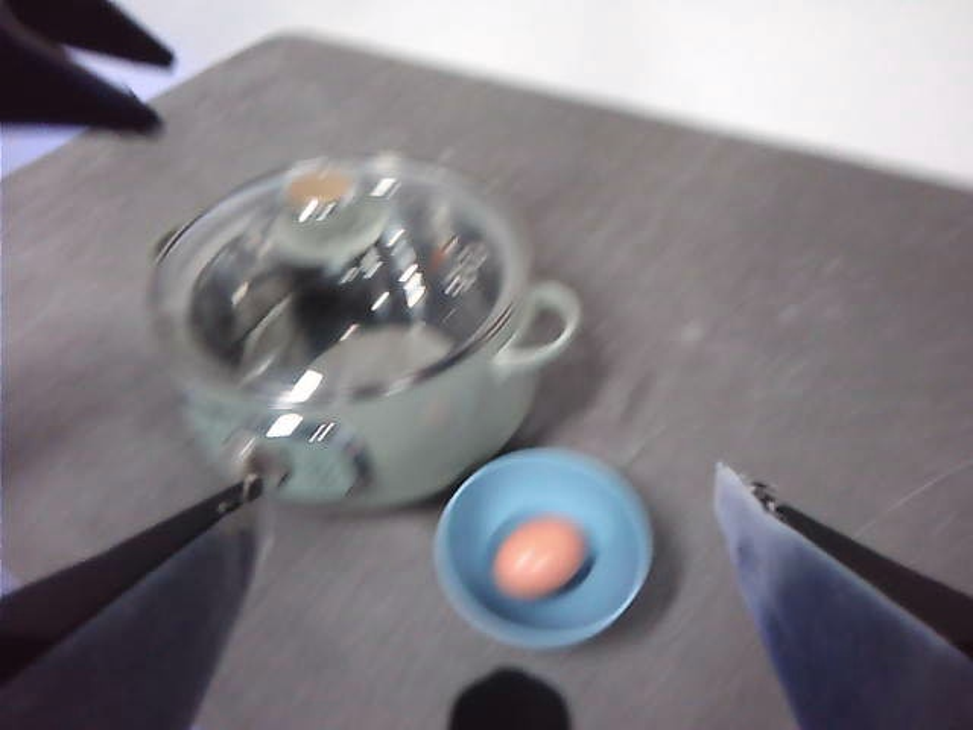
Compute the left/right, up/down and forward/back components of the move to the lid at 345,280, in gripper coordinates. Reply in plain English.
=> The hand-frame displacement from the fingertips to the lid at 345,280 is 4.6 inches to the left, 2.4 inches down and 15.9 inches forward.
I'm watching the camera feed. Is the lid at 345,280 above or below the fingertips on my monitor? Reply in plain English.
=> The lid at 345,280 appears above the fingertips in the photo.
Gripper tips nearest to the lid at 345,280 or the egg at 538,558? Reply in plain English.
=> Between the lid at 345,280 and the egg at 538,558, the closer to the fingers is the egg.
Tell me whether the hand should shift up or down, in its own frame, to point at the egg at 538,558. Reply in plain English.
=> For pointing at the egg at 538,558, the required vertical shift in gripper coordinates is down.
